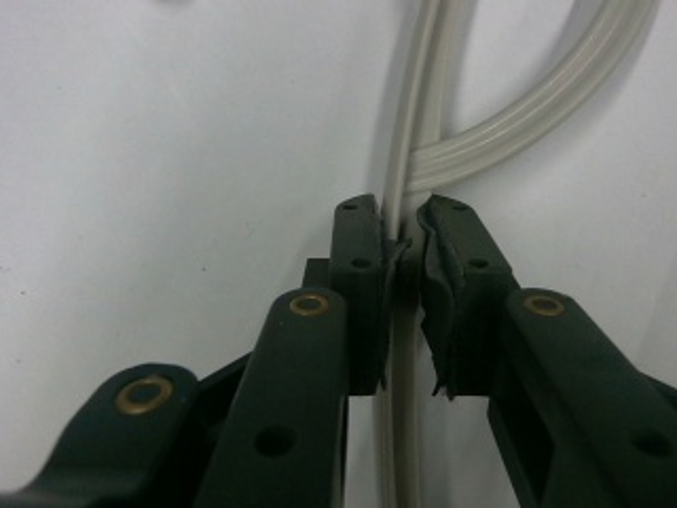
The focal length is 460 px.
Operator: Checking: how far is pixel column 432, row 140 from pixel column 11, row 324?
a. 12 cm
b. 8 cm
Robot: a.
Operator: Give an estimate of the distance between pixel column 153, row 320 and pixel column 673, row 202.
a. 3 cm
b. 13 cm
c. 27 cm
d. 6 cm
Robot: b.
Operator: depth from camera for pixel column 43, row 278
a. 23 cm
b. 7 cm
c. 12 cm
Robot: c.
